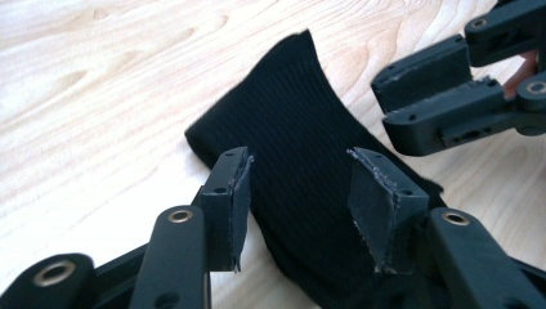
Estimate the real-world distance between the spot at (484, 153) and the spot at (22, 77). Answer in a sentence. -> I'd say 29.3 cm.
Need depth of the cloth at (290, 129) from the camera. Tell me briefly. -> About 15.3 cm from the camera.
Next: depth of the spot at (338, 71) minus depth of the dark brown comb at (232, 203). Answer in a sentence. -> I'd need a view that shows the dark brown comb, and this one doesn't.
